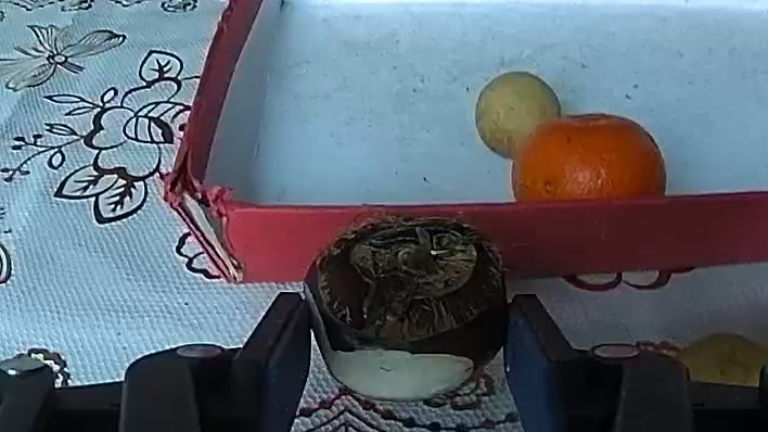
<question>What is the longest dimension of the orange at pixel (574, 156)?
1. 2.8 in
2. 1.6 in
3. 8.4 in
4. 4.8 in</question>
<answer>2. 1.6 in</answer>
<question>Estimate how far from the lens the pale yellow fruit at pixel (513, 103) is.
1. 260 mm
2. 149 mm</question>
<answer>1. 260 mm</answer>
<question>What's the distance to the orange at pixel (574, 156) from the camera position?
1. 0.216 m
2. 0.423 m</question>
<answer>1. 0.216 m</answer>
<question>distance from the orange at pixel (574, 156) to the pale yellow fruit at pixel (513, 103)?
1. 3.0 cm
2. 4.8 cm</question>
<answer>2. 4.8 cm</answer>
